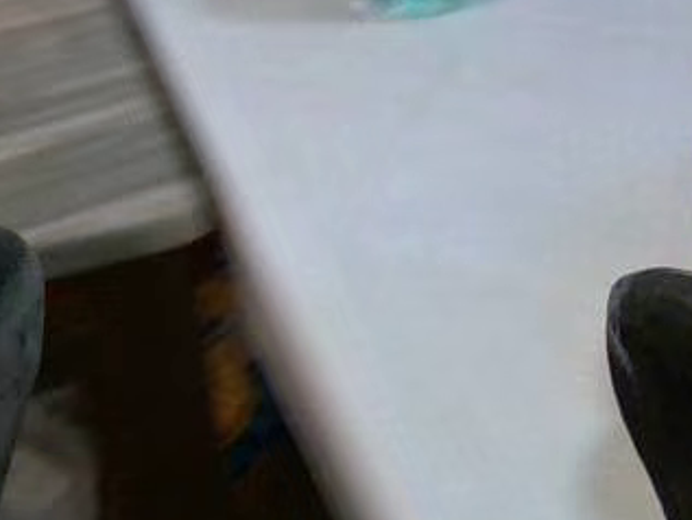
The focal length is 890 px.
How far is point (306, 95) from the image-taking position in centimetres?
38.9

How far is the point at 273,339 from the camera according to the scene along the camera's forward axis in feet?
0.885

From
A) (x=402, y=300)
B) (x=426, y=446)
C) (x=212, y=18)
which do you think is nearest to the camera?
(x=426, y=446)

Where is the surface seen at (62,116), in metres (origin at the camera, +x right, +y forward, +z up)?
(-0.127, 0.383, 0.064)

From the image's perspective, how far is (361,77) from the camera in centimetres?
40.1

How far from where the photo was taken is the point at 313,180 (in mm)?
323

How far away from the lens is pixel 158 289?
0.334 m

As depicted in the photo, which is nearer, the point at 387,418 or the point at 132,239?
the point at 387,418

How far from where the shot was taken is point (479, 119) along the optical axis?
0.356 m

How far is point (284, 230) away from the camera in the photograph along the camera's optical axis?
296 millimetres

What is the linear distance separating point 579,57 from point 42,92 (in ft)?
0.814

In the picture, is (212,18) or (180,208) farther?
(212,18)

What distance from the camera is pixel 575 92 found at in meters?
0.372

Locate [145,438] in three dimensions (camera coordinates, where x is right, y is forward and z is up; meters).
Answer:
(-0.090, 0.391, -0.079)

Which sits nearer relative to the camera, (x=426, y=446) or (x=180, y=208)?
(x=426, y=446)

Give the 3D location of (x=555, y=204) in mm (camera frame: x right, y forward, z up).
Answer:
(68, 299, 19)

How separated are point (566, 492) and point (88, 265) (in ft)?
0.620

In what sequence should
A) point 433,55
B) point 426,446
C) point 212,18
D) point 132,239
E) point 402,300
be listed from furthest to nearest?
point 212,18, point 433,55, point 132,239, point 402,300, point 426,446

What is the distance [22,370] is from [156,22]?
431mm

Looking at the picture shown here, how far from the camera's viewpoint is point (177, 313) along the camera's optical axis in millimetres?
348

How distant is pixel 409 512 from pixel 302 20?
0.331 m

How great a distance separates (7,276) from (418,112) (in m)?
0.292

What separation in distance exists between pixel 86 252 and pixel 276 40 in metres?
0.187
